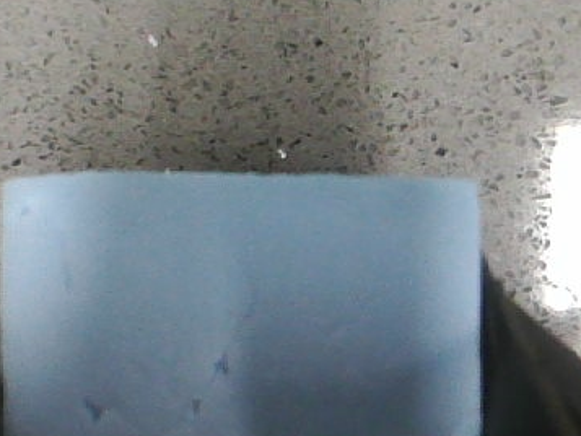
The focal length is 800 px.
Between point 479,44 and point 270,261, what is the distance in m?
0.14

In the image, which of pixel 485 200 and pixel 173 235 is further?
pixel 485 200

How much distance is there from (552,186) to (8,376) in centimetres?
15.6

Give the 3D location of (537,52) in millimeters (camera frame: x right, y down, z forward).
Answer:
(65, -44, 211)

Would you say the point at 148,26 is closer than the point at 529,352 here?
No

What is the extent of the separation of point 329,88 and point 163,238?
13.5 centimetres

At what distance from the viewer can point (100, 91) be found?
232 mm

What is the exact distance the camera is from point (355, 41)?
21.9 centimetres

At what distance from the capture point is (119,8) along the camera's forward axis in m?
0.23

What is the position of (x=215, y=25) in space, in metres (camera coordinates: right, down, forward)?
(-0.022, -0.056, 0.226)

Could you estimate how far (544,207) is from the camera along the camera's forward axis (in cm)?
21.1

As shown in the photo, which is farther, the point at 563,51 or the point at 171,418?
the point at 563,51

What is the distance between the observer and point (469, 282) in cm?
9.9

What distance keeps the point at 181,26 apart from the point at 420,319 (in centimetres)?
15.4

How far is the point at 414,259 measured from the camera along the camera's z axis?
0.10m

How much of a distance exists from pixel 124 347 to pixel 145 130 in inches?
5.67

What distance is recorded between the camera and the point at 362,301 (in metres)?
0.10

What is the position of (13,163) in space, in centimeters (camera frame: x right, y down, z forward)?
(-8.3, -1.6, 23.7)

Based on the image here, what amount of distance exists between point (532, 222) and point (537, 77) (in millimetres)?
38

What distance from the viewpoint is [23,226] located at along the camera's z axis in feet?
0.31

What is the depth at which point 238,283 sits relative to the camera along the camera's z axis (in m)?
0.09
